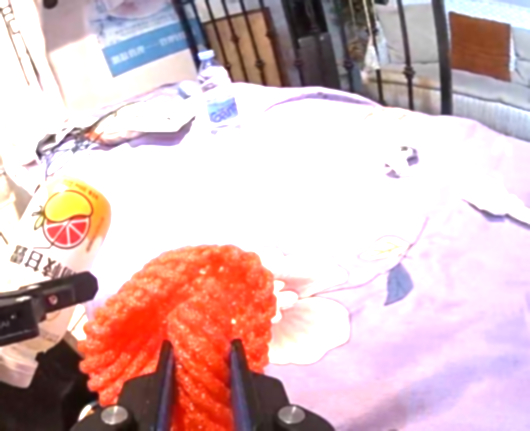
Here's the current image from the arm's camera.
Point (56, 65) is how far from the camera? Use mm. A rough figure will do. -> About 1183 mm
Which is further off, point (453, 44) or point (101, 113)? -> Point (453, 44)
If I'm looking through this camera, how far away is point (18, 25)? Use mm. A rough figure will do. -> About 765 mm
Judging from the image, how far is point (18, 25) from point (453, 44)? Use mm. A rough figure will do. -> About 1913 mm
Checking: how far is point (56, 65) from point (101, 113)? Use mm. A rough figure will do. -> About 384 mm
